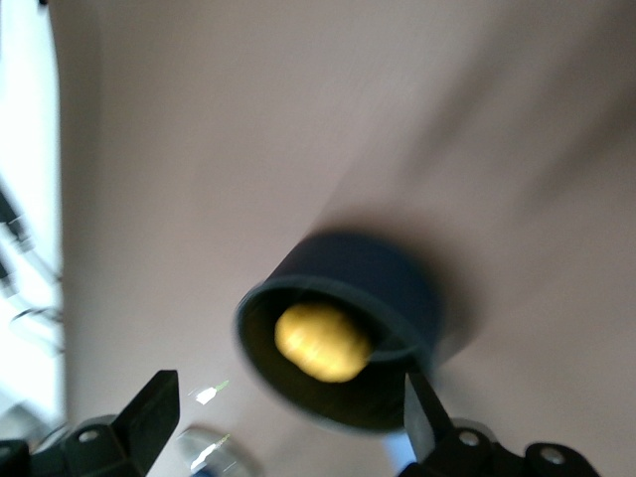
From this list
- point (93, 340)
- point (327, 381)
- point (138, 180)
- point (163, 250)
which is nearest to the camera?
point (327, 381)

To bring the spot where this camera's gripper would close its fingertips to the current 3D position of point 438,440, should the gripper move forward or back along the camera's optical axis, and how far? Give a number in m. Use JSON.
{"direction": "back", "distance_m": 0.055}

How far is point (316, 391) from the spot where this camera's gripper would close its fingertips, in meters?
0.217

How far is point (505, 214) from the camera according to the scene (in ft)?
0.896

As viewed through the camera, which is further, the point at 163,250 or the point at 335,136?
the point at 163,250

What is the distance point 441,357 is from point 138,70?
14.96 inches

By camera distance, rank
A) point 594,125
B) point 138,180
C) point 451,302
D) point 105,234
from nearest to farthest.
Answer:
1. point 594,125
2. point 451,302
3. point 138,180
4. point 105,234

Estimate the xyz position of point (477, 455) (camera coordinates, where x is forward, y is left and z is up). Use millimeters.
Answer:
(97, -40, -55)

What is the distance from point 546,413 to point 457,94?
29.6 cm

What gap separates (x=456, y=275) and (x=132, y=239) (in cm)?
36.9

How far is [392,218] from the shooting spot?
31.1 cm

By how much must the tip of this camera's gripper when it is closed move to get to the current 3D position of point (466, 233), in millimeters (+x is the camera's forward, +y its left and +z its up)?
(128, -122, 65)

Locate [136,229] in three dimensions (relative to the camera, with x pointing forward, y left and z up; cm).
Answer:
(44.9, 21.6, 1.3)

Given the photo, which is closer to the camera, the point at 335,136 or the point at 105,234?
the point at 335,136

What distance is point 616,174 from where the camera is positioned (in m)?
0.234

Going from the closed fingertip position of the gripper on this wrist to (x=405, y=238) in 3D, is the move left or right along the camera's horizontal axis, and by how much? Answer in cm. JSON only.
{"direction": "right", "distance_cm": 8.1}

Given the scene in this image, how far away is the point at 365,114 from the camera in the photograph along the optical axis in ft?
0.911

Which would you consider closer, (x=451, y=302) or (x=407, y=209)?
(x=407, y=209)

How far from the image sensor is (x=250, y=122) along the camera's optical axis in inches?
12.55

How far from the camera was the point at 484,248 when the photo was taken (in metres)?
0.292

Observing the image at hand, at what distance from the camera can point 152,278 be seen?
48.5cm

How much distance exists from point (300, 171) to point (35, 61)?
29.7cm

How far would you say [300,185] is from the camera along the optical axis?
330 millimetres

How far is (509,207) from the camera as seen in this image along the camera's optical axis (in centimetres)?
26.9

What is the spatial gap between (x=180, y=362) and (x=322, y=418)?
11.78 inches

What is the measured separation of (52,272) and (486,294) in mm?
605

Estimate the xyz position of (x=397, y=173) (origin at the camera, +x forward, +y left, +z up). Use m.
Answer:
(0.290, -0.058, 0.050)
